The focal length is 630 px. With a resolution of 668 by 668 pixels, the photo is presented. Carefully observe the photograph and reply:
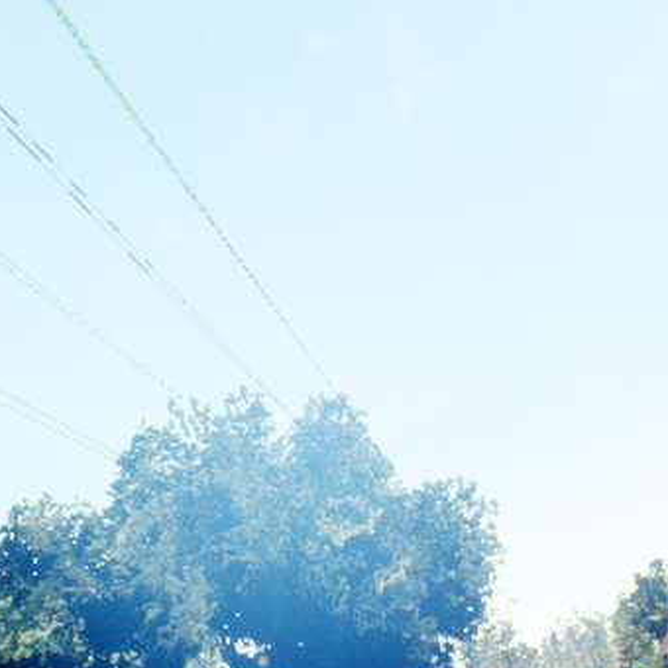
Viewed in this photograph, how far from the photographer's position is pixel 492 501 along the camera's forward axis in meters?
29.5

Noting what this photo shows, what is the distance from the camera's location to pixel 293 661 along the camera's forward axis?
92.2ft

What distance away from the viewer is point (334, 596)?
2267cm

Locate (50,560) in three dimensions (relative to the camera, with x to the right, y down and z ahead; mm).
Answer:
(-22815, 18794, 49566)

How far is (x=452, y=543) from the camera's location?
29.7m

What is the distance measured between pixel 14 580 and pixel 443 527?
122ft

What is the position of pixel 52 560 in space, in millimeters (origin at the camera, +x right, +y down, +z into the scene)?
(-22517, 18678, 49255)

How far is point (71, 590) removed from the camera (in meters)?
31.5

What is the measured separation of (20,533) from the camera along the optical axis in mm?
47223

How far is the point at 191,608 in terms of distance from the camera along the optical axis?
81.6ft

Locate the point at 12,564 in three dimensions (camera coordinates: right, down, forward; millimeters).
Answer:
(-24931, 18456, 47921)

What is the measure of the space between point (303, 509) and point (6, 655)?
2618cm

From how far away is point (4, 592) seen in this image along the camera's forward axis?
47398mm

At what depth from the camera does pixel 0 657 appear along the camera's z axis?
37823 millimetres
